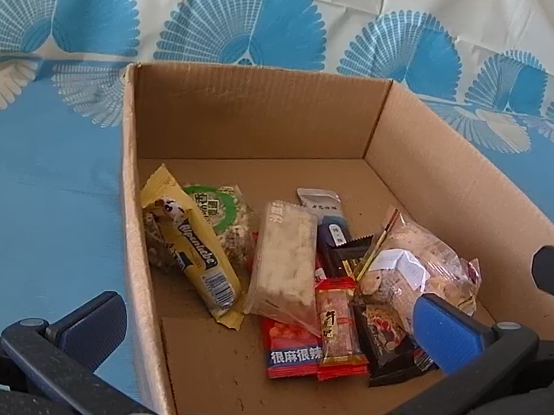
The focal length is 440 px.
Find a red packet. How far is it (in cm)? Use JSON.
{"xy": [292, 349], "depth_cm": 27.2}
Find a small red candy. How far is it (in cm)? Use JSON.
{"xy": [337, 322], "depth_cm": 27.2}
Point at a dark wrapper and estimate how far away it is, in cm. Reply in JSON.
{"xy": [384, 343], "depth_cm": 27.9}
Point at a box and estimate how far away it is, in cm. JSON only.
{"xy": [254, 103], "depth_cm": 43.0}
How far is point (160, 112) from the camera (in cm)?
40.6
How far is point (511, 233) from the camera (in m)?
0.319
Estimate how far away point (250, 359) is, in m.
0.278
